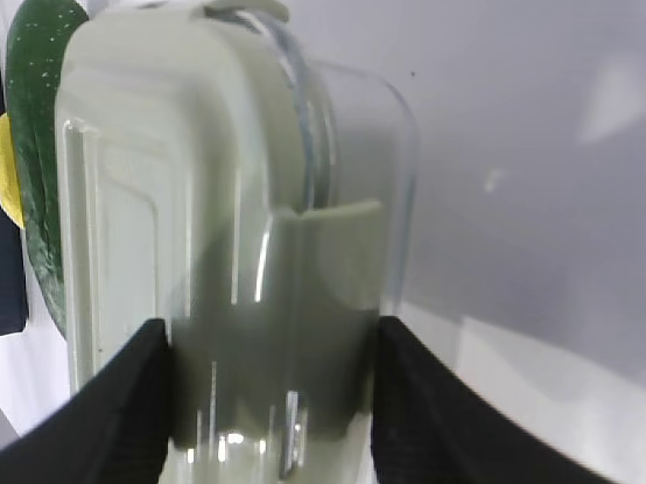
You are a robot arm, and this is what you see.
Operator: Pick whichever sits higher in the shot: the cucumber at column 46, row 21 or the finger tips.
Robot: The cucumber at column 46, row 21
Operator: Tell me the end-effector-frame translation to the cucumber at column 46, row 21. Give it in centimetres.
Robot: Left 9.5 cm, up 5.4 cm, forward 17.5 cm
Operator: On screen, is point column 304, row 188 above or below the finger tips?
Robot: Above
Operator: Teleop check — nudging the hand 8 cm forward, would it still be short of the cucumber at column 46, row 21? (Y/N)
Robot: Y
